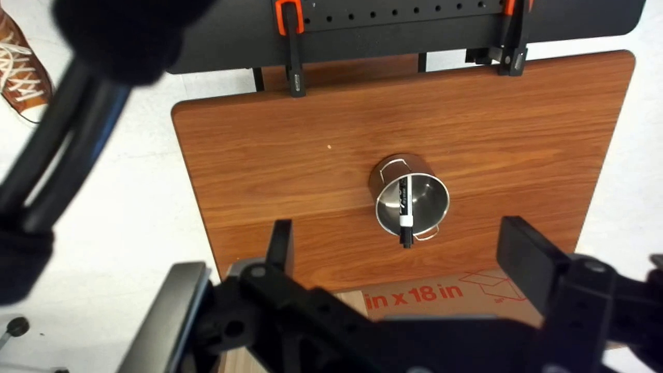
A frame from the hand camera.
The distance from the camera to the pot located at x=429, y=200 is 552 mm.
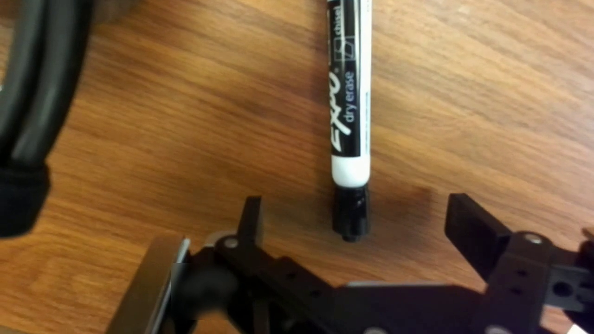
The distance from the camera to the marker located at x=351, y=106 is 158 mm.
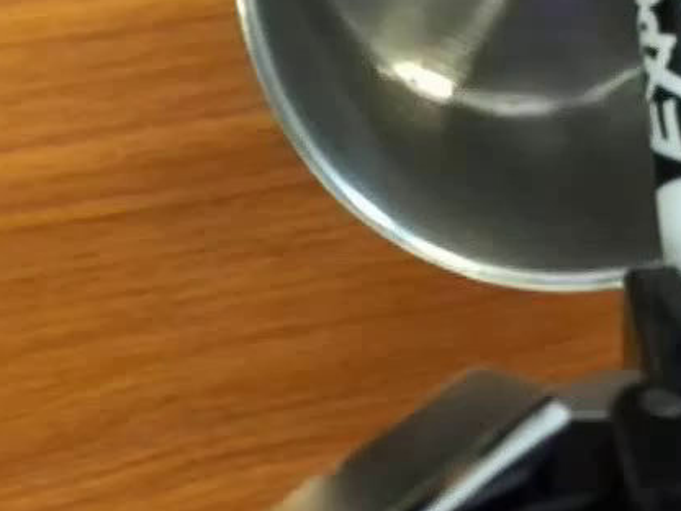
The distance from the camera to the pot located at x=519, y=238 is 204 mm.
